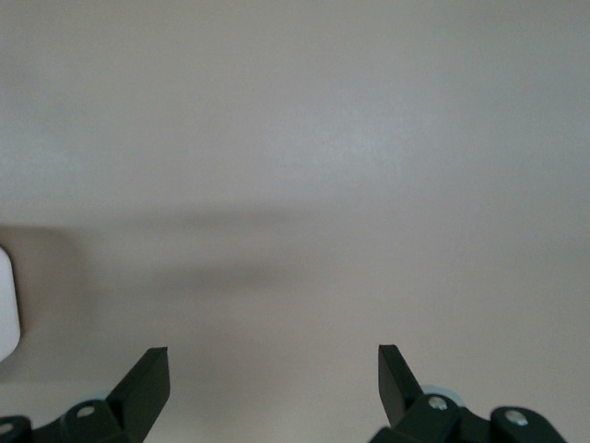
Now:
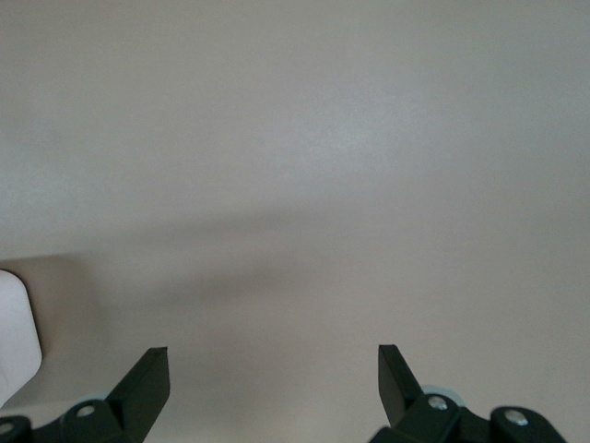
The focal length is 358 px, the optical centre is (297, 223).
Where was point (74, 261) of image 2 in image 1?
[65, 238]
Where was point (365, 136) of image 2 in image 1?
[381, 141]
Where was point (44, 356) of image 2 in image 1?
[23, 334]
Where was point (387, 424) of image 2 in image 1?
on the gripper
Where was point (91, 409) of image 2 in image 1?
on the gripper
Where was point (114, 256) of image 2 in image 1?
[108, 237]
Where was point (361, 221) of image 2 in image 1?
[367, 229]
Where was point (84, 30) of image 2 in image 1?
out of view
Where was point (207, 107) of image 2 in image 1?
[222, 94]
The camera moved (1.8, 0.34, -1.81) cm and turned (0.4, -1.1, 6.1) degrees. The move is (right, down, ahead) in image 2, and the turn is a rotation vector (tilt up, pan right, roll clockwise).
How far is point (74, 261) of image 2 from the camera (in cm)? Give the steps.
Match in image 1: (65, 238)
Lens distortion: small
Corrected for the turn = (65, 238) rotated by (-0.4, 1.1, -6.1) degrees = (77, 264)
Parallax in x = 77 - 74 = 3 px, too small to triangulate
Estimated depth ~ 58.8 cm
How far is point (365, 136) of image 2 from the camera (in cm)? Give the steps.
Match in image 1: (381, 141)
Lens distortion: small
Corrected for the turn = (381, 141) rotated by (-0.4, 1.1, -6.1) degrees = (379, 134)
Parallax in x = 379 - 365 = 14 px
Pixels from centre = 379 - 297 = 82 px
Depth = (focal length * move right - pixels from centre * move ahead) / parallax = (358 * 1.8 - 82 * (-1.81)) / 14 = (644.4 - (-148.42)) / 14 = 792.82 / 14 = 56.6 cm
